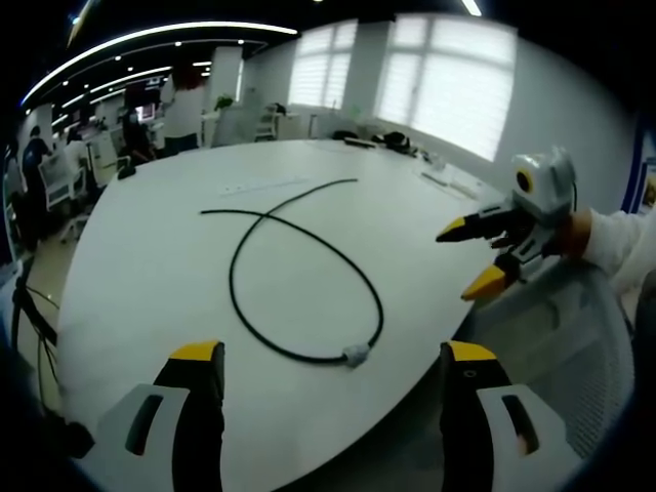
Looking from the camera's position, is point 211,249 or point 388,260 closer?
point 211,249

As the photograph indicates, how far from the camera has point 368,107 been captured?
2491mm

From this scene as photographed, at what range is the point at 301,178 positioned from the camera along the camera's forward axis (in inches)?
26.09

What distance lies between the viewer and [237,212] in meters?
0.45

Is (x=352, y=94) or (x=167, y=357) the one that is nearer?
(x=167, y=357)

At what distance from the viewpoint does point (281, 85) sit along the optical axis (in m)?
3.54

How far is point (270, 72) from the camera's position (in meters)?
3.66

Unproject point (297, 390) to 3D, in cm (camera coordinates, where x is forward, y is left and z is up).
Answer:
(19.6, 3.6, -15.3)

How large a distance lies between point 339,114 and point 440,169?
7.506 feet

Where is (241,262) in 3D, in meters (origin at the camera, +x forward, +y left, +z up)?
(0.335, 0.148, -0.025)

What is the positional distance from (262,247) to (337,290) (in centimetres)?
15.6

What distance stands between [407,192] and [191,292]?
0.73 metres

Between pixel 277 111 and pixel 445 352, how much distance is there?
3.71 m

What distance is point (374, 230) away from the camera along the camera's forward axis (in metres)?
0.48

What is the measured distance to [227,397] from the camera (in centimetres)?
17.0

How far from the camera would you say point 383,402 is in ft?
0.63
